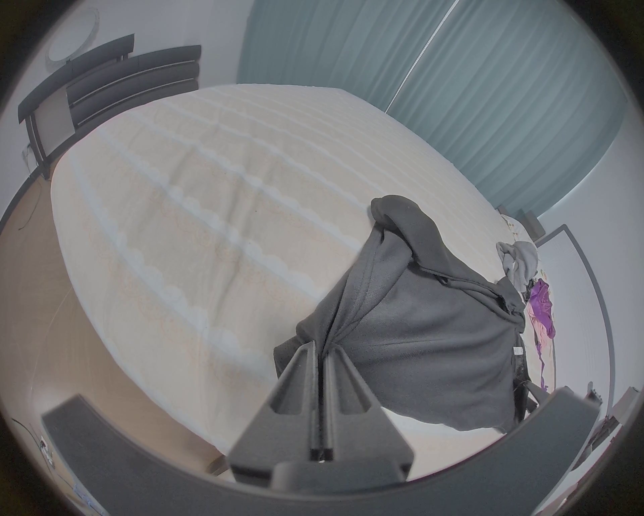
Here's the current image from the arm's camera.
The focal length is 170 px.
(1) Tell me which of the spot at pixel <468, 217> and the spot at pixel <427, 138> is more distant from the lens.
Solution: The farther one is the spot at pixel <427, 138>.
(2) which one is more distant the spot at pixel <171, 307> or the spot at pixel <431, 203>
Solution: The spot at pixel <431, 203> is further away.
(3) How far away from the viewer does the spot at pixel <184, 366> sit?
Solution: Looks like 0.091 meters.
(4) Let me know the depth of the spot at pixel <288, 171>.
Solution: Around 0.224 meters.
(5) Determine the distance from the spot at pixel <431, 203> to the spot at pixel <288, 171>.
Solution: Straight line: 0.329 meters.
